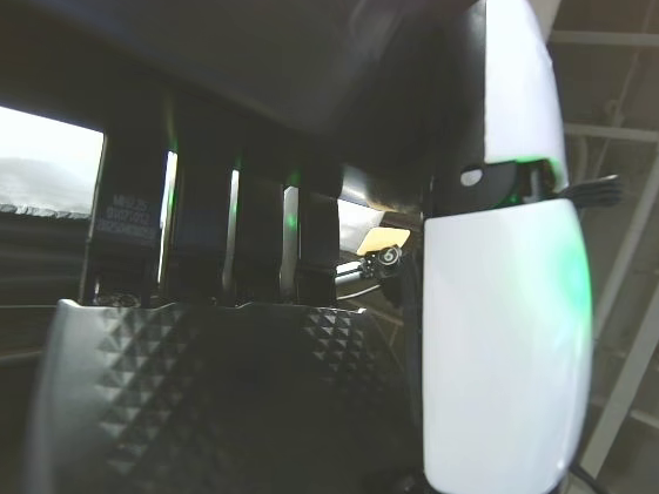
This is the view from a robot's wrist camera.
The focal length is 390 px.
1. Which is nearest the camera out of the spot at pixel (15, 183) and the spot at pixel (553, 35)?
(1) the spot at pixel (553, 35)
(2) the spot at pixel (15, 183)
(2)
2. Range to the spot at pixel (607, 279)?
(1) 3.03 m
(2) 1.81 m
(2)
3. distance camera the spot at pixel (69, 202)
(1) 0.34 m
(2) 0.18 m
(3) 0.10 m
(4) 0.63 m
(1)
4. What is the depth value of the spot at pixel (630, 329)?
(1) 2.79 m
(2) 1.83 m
(2)
